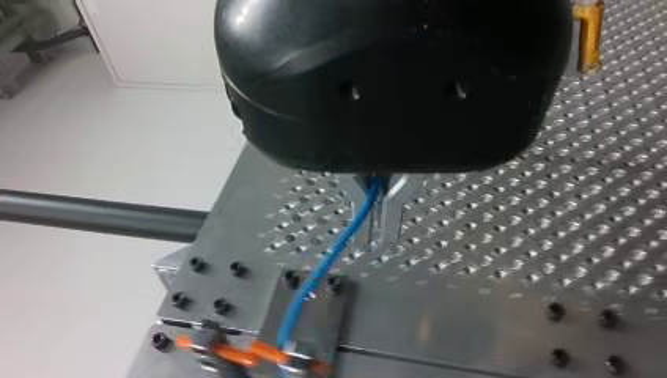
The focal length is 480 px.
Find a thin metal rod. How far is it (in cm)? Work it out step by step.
Position in the image: (128, 219)
Edge pixels: (100, 231), (103, 201)
Apparent size = sqrt((103 - 100)^2 + (231 - 201)^2) = 30 px
Real size: about 2.7 cm
Distance from the camera = focal length * real size / apparent size = 480 * 2.7 / 30 = 43.2 cm
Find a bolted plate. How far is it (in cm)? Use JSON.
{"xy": [534, 232], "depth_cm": 34.4}
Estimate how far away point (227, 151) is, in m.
1.512
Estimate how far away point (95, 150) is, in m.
1.570
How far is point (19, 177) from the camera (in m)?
1.512
